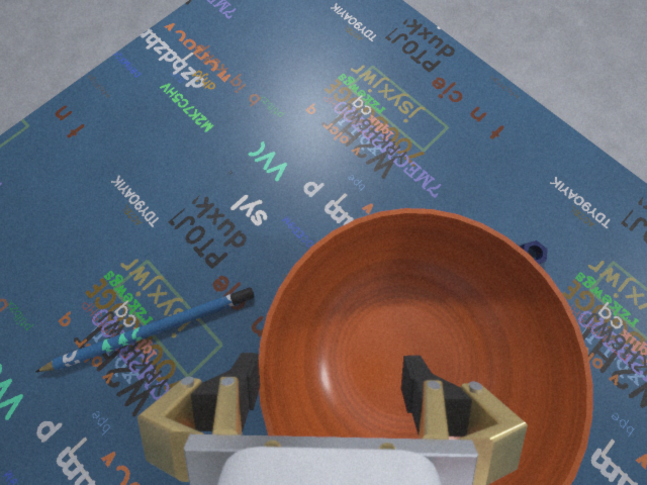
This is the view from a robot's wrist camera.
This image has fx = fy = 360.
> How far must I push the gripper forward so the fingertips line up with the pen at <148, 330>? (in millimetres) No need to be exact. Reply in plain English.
Approx. 74 mm.
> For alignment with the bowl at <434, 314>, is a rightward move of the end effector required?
Yes
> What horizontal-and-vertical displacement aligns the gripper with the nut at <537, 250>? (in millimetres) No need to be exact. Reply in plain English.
Roughly 147 mm to the right and 16 mm up.
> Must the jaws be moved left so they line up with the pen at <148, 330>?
Yes
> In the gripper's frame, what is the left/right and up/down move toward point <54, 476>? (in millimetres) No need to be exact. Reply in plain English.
Needs 171 mm to the left and 106 mm down to point at point <54, 476>.
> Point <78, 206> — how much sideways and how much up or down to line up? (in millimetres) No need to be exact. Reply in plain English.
Go 190 mm to the left and 43 mm up.
